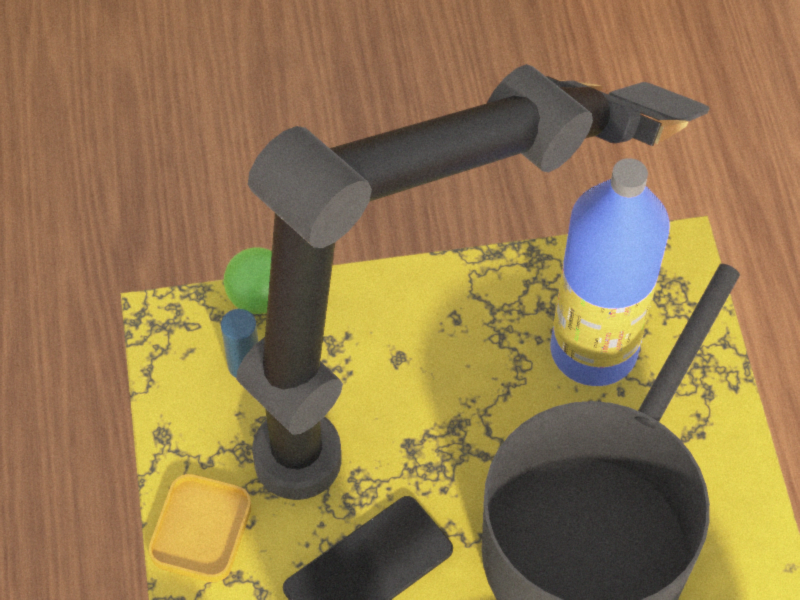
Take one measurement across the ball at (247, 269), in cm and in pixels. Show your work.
True span ≈ 6.0 cm
Endpoints: (244, 308), (249, 248)
Span in pixels = √((249 - 244)² + (308 - 248)²) = 60 px
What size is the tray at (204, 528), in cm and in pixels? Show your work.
True span ≈ 8.1 cm
Endpoints: (160, 514), (240, 541)
Span in pixels = √((240 - 160)² + (541 - 514)²) = 84 px
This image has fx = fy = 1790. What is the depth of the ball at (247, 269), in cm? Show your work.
Depth = focal length · true span / span in pixels = 1790 · 6.0 / 60 = 179.0 cm
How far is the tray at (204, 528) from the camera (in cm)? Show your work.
Depth = focal length · true span / span in pixels = 1790 · 8.1 / 84 = 172.6 cm
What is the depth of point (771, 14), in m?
2.919
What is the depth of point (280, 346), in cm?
150.1
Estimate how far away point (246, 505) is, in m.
1.701
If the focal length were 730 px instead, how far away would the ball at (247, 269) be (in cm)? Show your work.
Depth = focal length · true span / span in pixels = 730 · 6.0 / 60 = 73.0 cm
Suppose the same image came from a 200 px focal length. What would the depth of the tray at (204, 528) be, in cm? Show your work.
Depth = focal length · true span / span in pixels = 200 · 8.1 / 84 = 19.3 cm
